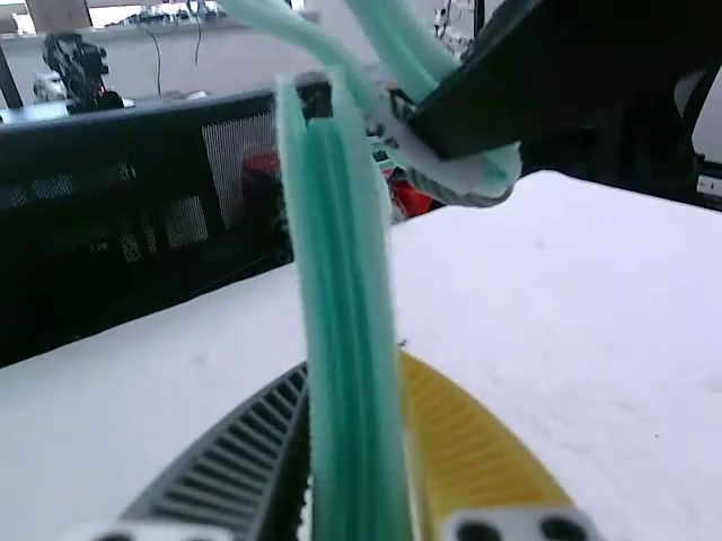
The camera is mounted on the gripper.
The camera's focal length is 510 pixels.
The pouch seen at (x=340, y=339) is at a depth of 10 cm.
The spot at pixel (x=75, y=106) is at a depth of 114 cm.
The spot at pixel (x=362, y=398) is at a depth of 10 cm.
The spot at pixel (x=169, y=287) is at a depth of 67 cm.
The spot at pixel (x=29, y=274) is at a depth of 58 cm.
